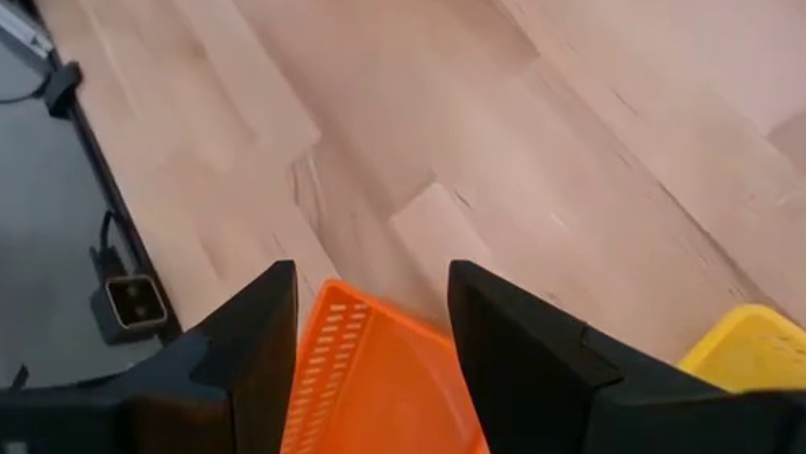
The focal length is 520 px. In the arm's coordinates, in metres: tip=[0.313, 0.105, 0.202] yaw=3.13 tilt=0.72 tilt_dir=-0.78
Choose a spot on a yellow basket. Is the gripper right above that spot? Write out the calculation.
Yellow basket: at (758, 354)
Where the gripper would land: (555, 262)
Error right in the picture ≈ 0.085 m
Error up in the picture ≈ -0.041 m
Picture right, in the arm's axes = (cos(yaw), sin(yaw)) = (cos(3.13), sin(3.13)) = (-1.000, 0.012)
Picture up, in the arm's axes = (-sin(yaw), cos(yaw)) = (-0.012, -1.000)
Move = error right · picture right + error up · picture up = 0.085 · (-1.000, 0.012) + (-0.041) · (-0.012, -1.000) = (-0.085, 0.042) m
Goal = tip + move = (0.313, 0.105) + (-0.085, 0.042) = (0.228, 0.147) m
Length of the move = √((-0.085)² + 0.042²) = 0.095 m
Lined up (within 0.02 m)? 0.095 ≥ 0.02, so no
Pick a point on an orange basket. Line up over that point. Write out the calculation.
Orange basket: at (383, 420)
Where the gripper would land: (555, 262)
Error right in the picture ≈ -0.106 m
Error up in the picture ≈ -0.100 m
Picture right, in the arm's axes = (cos(yaw), sin(yaw)) = (cos(3.13), sin(3.13)) = (-1.000, 0.012)
Picture up, in the arm's axes = (-sin(yaw), cos(yaw)) = (-0.012, -1.000)
Move = error right · picture right + error up · picture up = -0.106 · (-1.000, 0.012) + (-0.100) · (-0.012, -1.000) = (0.107, 0.099) m
Goal = tip + move = (0.313, 0.105) + (0.107, 0.099) = (0.420, 0.204) m
Length of the move = √(0.107² + 0.099²) = 0.146 m
Lined up to begin with (within 0.02 m)? 0.146 ≥ 0.02, so no
